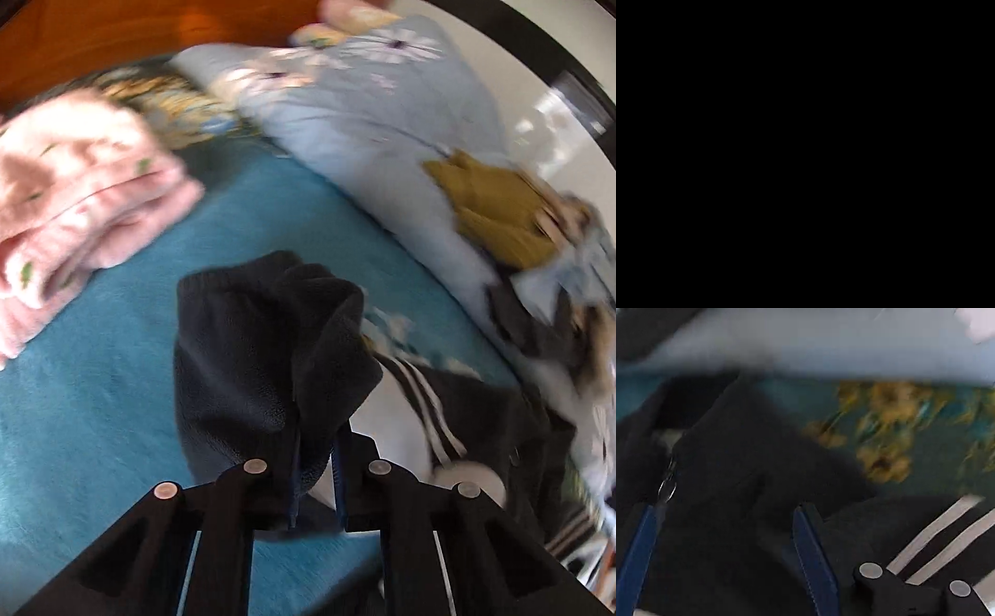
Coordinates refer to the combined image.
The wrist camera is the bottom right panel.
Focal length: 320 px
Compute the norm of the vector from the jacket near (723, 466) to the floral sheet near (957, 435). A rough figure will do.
Approximately 18 cm.

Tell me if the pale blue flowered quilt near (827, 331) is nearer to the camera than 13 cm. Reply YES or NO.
NO.

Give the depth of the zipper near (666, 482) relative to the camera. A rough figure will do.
Approximately 23 cm.

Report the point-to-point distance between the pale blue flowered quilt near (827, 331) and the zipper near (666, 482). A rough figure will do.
Approximately 17 cm.

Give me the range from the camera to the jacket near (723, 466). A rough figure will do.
Approximately 21 cm.

